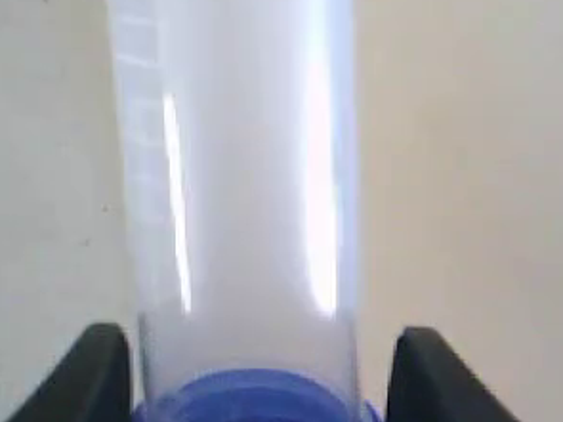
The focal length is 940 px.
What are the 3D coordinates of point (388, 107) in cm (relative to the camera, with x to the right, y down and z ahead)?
(3.2, -3.1, 27.8)

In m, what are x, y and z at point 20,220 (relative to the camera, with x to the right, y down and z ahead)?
(-0.064, 0.002, 0.230)

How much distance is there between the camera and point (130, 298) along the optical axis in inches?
9.62

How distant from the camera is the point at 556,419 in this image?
0.314 meters

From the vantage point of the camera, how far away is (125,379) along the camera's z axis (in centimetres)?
10.7

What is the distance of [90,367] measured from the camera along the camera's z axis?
103 mm

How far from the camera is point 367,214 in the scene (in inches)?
10.93

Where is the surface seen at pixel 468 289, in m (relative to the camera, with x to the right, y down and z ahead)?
(0.058, 0.024, 0.297)

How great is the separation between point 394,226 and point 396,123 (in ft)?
0.101

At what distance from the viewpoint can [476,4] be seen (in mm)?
285

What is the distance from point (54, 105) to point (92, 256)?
0.129 feet

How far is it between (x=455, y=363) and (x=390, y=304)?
0.583 feet

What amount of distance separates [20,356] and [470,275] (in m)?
0.139

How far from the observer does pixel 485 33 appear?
0.288m

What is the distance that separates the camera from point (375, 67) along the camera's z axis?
0.898ft

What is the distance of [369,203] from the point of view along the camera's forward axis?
0.278 m

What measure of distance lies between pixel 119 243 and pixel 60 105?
0.125ft
